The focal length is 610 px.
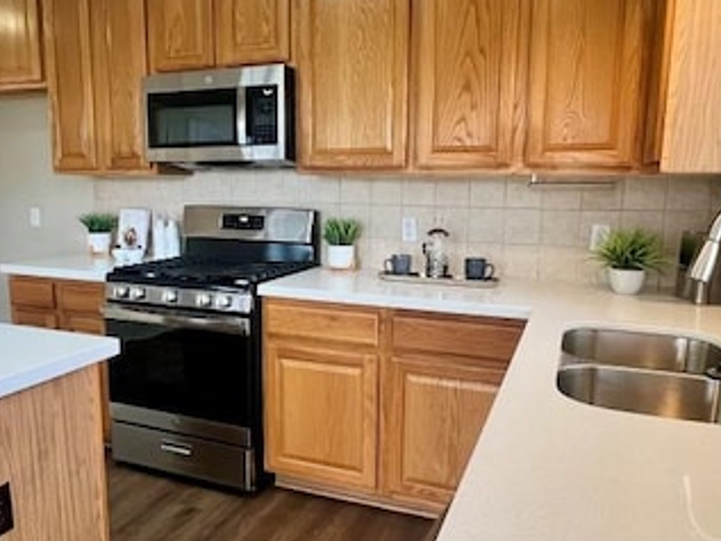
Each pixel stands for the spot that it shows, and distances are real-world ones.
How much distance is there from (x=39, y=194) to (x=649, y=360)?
10.9 feet

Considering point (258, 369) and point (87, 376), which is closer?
point (87, 376)

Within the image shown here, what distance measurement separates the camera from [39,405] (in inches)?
54.0

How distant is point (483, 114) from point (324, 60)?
692 millimetres

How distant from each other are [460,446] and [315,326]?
71cm

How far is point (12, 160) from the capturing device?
3603 millimetres

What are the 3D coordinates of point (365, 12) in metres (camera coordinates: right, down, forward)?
(0.01, -1.01, 2.42)

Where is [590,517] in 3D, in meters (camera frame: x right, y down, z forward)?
(0.28, 0.31, 0.76)

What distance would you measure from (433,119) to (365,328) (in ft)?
2.80

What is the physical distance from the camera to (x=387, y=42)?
2403 millimetres

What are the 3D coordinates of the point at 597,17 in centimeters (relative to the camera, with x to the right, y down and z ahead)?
(81, -87, 214)

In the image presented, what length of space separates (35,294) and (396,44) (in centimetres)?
206

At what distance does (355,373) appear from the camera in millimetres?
2358

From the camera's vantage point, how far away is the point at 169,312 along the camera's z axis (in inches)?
99.9

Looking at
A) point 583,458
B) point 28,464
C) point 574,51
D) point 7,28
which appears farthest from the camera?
point 7,28

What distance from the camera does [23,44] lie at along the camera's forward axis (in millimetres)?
3056

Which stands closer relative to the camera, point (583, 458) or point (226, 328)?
point (583, 458)

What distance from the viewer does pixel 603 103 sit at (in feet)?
7.13

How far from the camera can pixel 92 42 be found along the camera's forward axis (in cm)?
290

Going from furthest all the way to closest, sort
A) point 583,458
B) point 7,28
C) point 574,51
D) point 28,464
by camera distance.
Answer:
point 7,28 → point 574,51 → point 28,464 → point 583,458

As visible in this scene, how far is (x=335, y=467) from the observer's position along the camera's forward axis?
243 cm

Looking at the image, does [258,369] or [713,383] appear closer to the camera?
[713,383]

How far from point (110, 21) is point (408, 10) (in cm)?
145
